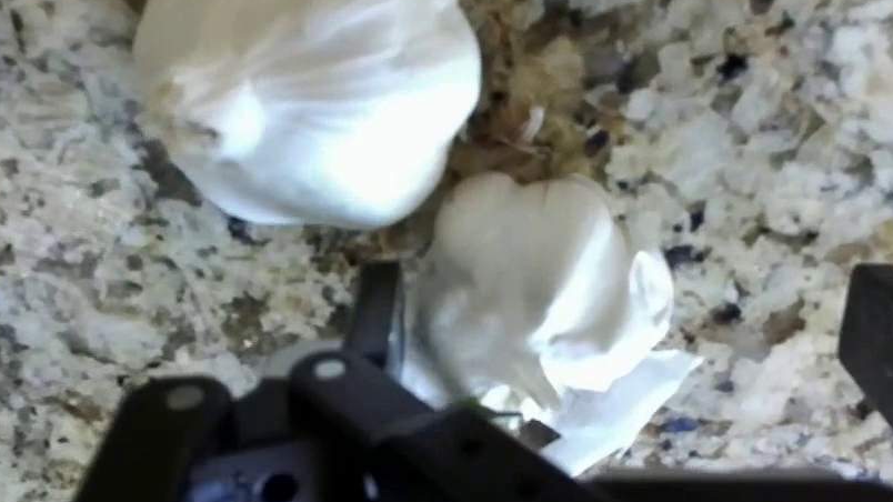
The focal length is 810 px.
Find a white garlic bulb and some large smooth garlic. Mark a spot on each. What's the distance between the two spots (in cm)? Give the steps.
White garlic bulb: at (541, 301), depth ≈ 14.5 cm
Large smooth garlic: at (309, 49), depth ≈ 12.6 cm
Difference in the image plane ≈ 5.5 cm
Depth difference = 14.5 − 12.6 = 1.9 cm
Straight-line distance = √(difference in the image plane² + depth difference²) = √(5.5² + 1.9²) = 5.8 cm
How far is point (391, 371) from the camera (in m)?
0.131
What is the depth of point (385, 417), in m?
0.103
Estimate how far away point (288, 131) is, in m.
0.130
